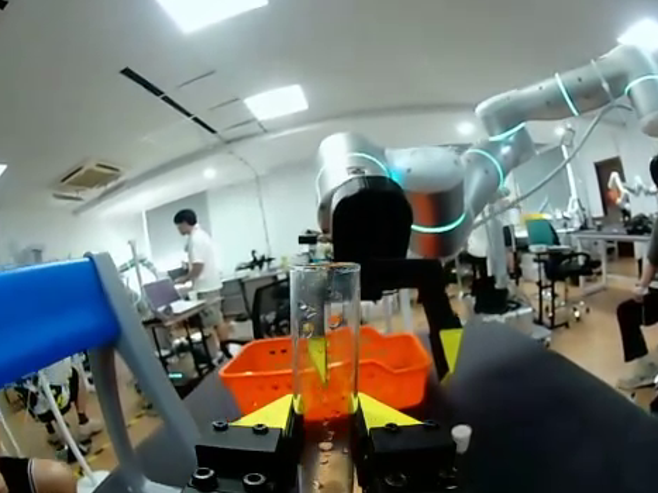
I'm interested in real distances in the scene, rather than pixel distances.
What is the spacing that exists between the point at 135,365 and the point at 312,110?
366.8 centimetres

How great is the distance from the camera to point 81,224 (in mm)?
3899

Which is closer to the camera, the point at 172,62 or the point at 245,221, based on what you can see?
the point at 172,62

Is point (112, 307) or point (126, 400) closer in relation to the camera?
point (112, 307)

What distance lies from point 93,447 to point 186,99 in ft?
9.838

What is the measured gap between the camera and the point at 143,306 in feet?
7.511

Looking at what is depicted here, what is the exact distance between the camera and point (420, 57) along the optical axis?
2.374 metres

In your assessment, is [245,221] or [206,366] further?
[245,221]

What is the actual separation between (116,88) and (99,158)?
4.694ft

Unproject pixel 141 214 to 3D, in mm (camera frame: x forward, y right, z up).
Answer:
(5625, -4071, 817)

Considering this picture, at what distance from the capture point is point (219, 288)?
9.402 ft

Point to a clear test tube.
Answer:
(324,342)

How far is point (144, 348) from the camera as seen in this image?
190 millimetres

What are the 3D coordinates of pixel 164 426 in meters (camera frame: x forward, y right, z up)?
(0.368, -0.271, -0.284)

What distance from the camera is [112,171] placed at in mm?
3161

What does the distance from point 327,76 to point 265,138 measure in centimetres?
136.0

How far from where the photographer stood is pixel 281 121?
11.574 ft

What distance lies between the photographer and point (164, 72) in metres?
1.845
